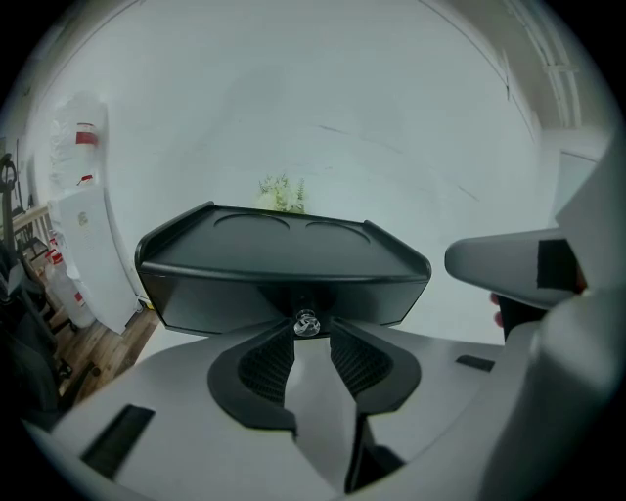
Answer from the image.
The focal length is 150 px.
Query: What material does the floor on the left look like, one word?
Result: Wood
Query: Estimate the camera's range to the black box at 175,264. [inches]
Result: About 3.5 inches.
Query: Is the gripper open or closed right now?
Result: It's open, with a gap between the fingers.
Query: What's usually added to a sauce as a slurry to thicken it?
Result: Cornstarch mixed with cold water
Query: Is the point at 445,289 or the point at 235,298 the nearer one?
Result: The point at 235,298.
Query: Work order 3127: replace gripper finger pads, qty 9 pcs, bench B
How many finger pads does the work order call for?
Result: 9 pcs
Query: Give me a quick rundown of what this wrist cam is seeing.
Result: A fisheye view looks past a gripper with black ribbed fingers at a dark, tray-like object with a glossy front and two curved outlines on top. Behind it is a plain white surface with a bit of yellow-green foliage showing. On the left are white plastic-wrapped items with red markings, some dark equipment and a patch of wood-look floor.
